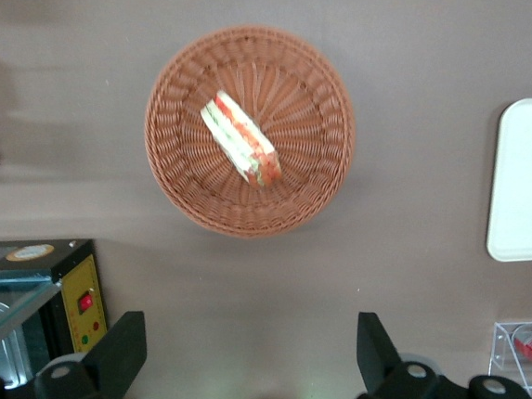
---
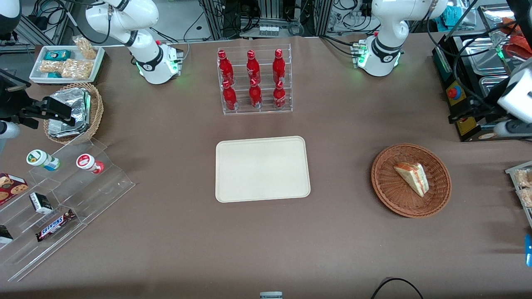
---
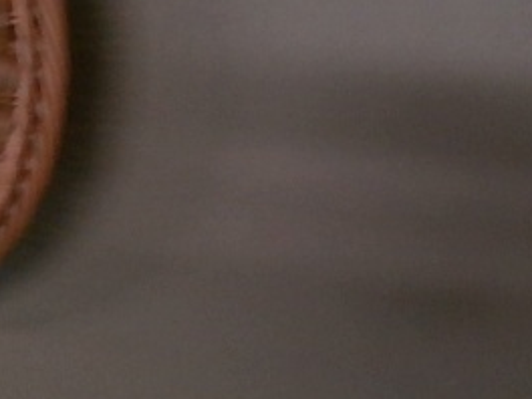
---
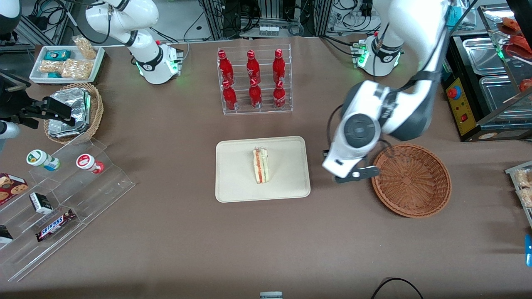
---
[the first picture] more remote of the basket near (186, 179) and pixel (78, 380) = The basket near (186, 179)
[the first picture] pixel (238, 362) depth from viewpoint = 66 cm
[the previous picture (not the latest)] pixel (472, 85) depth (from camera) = 33 cm
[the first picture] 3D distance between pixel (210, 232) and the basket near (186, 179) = 10 cm
